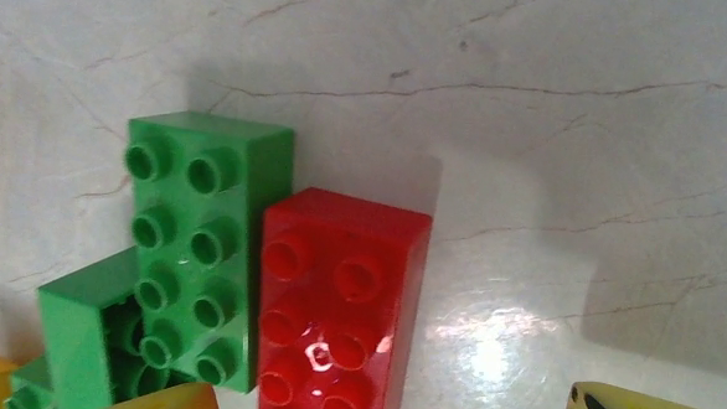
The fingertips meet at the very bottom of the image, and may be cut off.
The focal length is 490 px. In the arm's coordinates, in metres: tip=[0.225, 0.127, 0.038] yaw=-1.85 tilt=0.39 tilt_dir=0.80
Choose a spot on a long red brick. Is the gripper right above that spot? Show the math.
Long red brick: pixel (334, 335)
Spot straight below the gripper: (429, 339)
Gap right in the image ≈ -0.014 m
Gap up in the image ≈ 0.009 m
Image right, in the arm's axes = (cos(yaw), sin(yaw)) = (cos(-1.85), sin(-1.85)) = (-0.276, -0.961)
Image up, in the arm's axes = (-sin(yaw), cos(yaw)) = (0.961, -0.276)
Move = gap right × image right + gap up × image up = -0.014 × (-0.276, -0.961) + 0.009 × (0.961, -0.276) = (0.013, 0.011) m
Target = tip + move = (0.225, 0.127) + (0.013, 0.011) = (0.238, 0.138) m
Distance to move = √(0.013² + 0.011²) = 0.017 m
Lined up (within 0.02 m)? 0.017 < 0.02, so yes
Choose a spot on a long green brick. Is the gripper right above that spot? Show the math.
Long green brick: pixel (204, 248)
Spot straight below the gripper: (429, 339)
Gap right in the image ≈ -0.045 m
Gap up in the image ≈ 0.024 m
Image right, in the arm's axes = (cos(yaw), sin(yaw)) = (cos(-1.85), sin(-1.85)) = (-0.276, -0.961)
Image up, in the arm's axes = (-sin(yaw), cos(yaw)) = (0.961, -0.276)
Move = gap right × image right + gap up × image up = -0.045 × (-0.276, -0.961) + 0.024 × (0.961, -0.276) = (0.035, 0.037) m
Target = tip + move = (0.225, 0.127) + (0.035, 0.037) = (0.260, 0.164) m
Distance to move = √(0.035² + 0.037²) = 0.051 m
Lined up (within 0.02 m)? 0.051 ≥ 0.02, so no
